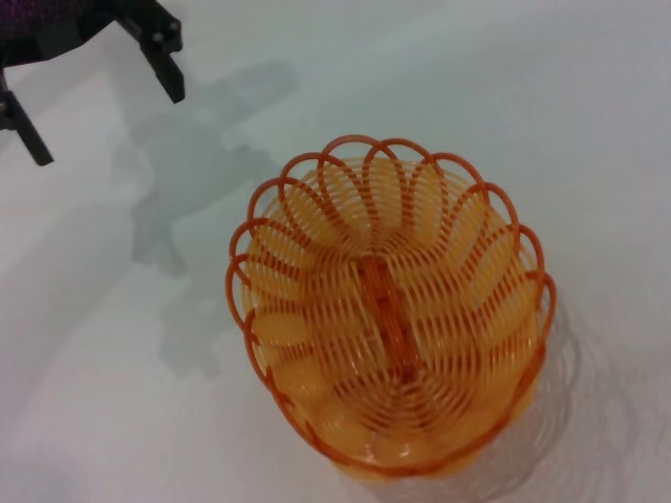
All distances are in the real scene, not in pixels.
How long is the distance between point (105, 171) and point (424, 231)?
24.6 centimetres

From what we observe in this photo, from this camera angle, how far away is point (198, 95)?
0.493 m

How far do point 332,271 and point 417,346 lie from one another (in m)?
0.061

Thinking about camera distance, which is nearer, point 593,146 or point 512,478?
point 512,478

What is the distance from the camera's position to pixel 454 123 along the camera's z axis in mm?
430

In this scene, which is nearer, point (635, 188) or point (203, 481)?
point (203, 481)

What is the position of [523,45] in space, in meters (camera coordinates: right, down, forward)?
(0.134, -0.154, 0.475)

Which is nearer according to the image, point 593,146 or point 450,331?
point 450,331

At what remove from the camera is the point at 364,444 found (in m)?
0.258

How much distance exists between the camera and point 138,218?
41.5 cm

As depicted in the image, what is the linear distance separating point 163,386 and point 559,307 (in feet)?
0.679

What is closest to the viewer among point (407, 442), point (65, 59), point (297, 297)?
point (407, 442)

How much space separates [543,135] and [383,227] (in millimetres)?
143

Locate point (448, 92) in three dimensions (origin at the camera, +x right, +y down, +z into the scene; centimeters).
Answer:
(7.5, -11.4, 45.2)

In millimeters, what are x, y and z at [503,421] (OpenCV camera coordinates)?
(59, 61, 232)

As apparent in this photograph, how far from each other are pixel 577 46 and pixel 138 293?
1.146 feet

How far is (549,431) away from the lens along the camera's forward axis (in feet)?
0.930

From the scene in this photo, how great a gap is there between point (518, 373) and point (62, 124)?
0.401m

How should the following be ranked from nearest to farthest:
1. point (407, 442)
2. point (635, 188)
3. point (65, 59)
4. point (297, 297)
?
point (407, 442) → point (297, 297) → point (635, 188) → point (65, 59)

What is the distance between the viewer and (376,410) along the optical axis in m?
0.271

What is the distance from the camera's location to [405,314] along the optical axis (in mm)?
300

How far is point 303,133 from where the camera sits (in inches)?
17.60

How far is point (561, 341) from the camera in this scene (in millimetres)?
312
